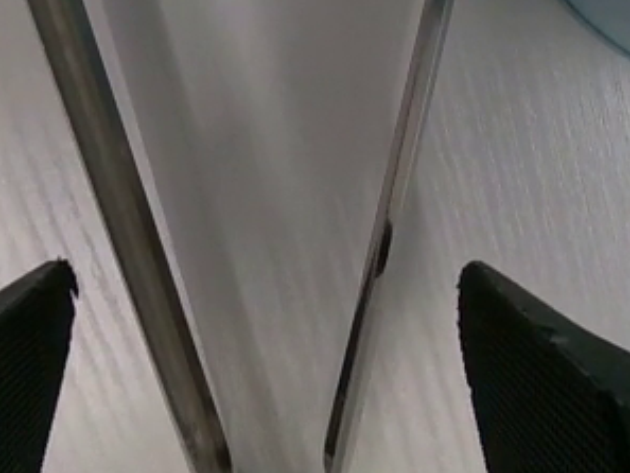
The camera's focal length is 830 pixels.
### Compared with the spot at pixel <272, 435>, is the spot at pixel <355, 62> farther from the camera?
no

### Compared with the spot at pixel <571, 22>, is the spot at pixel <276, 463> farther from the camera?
yes

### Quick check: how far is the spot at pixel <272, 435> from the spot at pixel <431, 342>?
about 4.1 cm

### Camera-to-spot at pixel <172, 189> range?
about 17.2 cm

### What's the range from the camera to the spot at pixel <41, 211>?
about 17.7 cm

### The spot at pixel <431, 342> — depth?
about 17.8 cm

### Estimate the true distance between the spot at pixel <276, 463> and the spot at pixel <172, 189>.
about 6.6 cm

